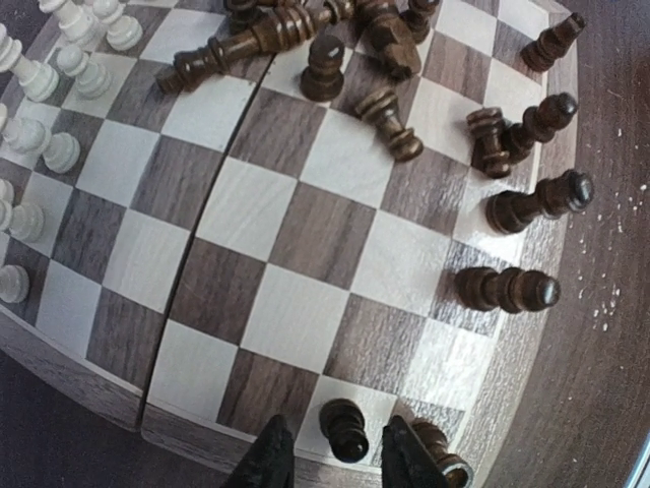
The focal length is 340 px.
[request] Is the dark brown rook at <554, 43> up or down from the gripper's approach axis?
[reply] You'd move up.
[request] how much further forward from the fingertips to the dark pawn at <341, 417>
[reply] Approx. 0.3 in.
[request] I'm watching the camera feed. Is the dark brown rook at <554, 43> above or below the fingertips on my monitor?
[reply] The dark brown rook at <554, 43> appears above the fingertips in the picture.
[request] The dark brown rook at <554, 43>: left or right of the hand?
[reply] Confirmed: right.
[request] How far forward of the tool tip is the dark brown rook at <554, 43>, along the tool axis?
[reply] About 3.1 in along the axis.
